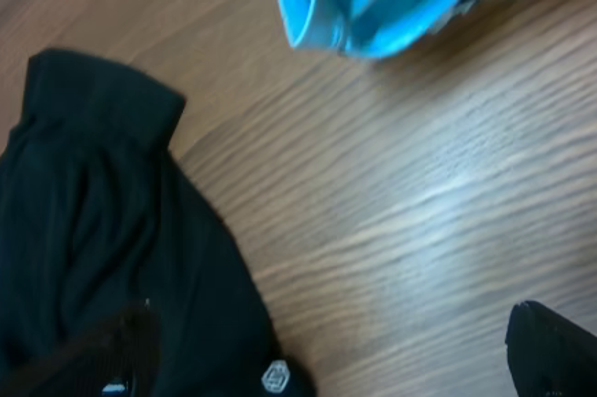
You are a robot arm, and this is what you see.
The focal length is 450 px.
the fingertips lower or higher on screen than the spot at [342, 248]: lower
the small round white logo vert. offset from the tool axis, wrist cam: 7.3 in down
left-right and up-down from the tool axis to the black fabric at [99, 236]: 8.2 in to the left / 6.1 in down
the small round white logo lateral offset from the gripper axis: 1.5 in to the left
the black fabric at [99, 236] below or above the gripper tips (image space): above
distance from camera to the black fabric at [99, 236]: 15.6 in
